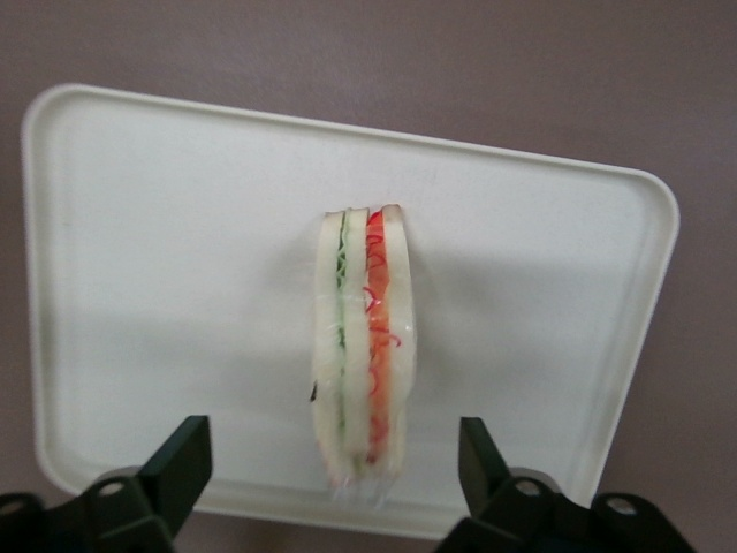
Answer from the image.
Can you see whether the spot at pixel 712,461 or the spot at pixel 150,92 is farther from the camera? The spot at pixel 712,461.
In this photo, does the spot at pixel 559,423 lie less than 60 cm from the point the shot was taken from? Return a boolean. True
From the spot at pixel 76,431, how far is the spot at pixel 712,461? 44 cm.
From this vantage point, how far off is the spot at pixel 133,416? 30 cm.
Need depth of the spot at pixel 600,168 from the camera. 26 cm.
Length of the straight line joining the spot at pixel 133,416 and the spot at pixel 258,419? 8 cm.
Guess how far the spot at pixel 258,419 is from the lens. 30 cm.
